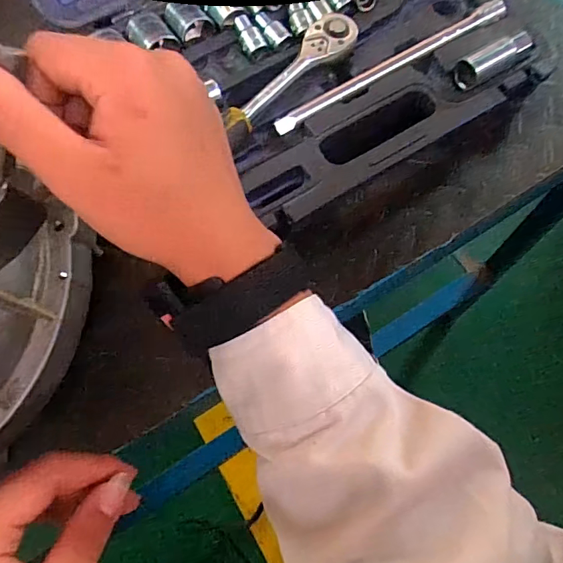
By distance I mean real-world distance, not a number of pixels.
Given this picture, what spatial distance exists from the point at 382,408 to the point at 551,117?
1.147 ft

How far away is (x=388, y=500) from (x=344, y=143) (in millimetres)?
273

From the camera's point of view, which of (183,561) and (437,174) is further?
(183,561)

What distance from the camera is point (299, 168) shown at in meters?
0.382

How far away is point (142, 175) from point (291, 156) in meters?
0.208

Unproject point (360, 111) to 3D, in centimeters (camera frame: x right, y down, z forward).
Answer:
(6.5, -14.1, 39.8)

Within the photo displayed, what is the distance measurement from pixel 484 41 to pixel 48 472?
444 mm

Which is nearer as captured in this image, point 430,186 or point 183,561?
point 430,186

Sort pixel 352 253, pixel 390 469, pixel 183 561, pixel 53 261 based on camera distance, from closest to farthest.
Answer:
pixel 390 469 < pixel 53 261 < pixel 352 253 < pixel 183 561

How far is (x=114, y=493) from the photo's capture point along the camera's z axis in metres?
0.253

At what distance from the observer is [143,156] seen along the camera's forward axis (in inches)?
7.68

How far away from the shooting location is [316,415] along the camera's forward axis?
21.9 cm

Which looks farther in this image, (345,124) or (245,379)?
(345,124)

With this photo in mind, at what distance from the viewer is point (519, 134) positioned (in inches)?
16.76

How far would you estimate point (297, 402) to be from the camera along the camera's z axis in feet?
0.722

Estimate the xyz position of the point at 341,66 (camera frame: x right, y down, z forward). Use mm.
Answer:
(51, -185, 414)

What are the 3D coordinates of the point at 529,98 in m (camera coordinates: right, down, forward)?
(0.223, -0.165, 0.434)

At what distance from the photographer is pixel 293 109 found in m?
0.402

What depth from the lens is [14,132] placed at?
0.187 m

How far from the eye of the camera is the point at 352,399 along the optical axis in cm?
22.2

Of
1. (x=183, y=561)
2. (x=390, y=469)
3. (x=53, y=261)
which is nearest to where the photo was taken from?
(x=390, y=469)

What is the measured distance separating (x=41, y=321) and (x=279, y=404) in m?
0.186

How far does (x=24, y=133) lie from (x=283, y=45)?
0.306 meters
